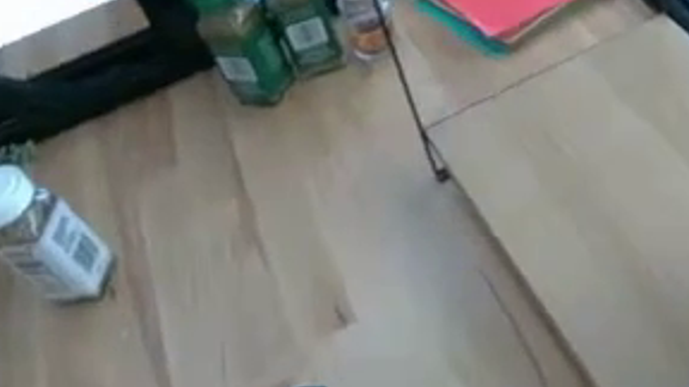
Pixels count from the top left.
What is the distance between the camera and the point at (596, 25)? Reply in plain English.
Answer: The point at (596, 25) sits 0.634 m from the camera.
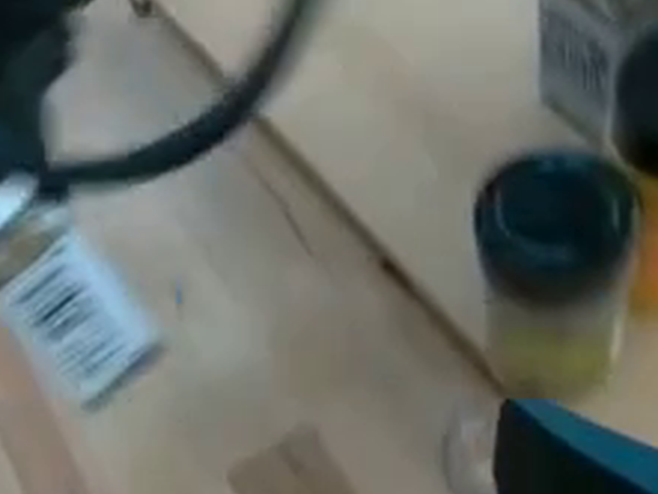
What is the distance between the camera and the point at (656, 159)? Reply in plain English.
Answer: The point at (656, 159) sits 0.294 m from the camera.
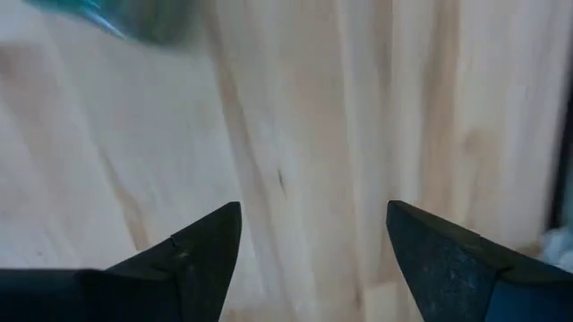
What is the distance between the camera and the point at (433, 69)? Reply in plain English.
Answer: The point at (433, 69) sits 0.215 m from the camera.
